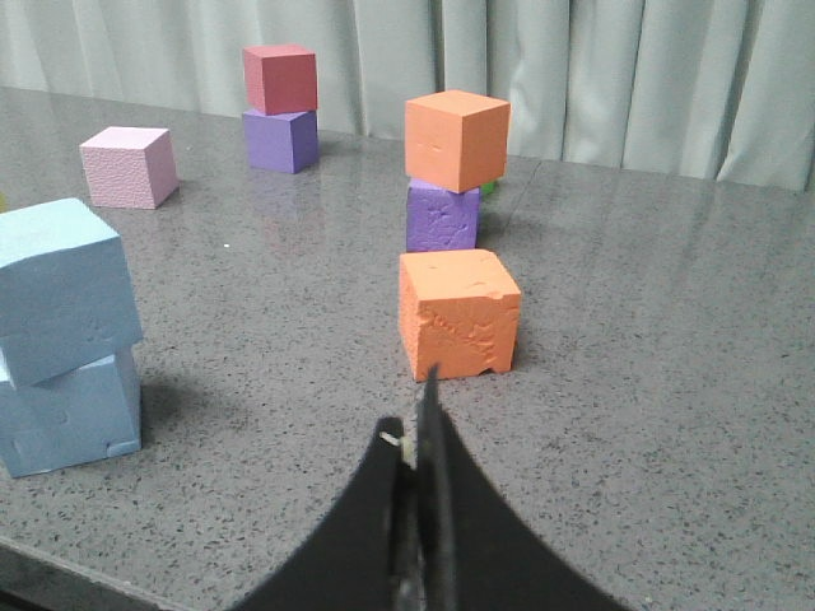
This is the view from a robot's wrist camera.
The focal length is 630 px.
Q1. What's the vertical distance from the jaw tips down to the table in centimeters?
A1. 16.0 cm

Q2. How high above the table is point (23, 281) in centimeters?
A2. 10.8 cm

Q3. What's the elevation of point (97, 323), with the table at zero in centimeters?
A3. 7.9 cm

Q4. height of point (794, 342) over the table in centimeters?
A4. 0.0 cm

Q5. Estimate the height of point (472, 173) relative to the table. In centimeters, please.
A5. 7.4 cm

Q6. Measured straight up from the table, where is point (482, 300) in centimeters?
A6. 5.6 cm

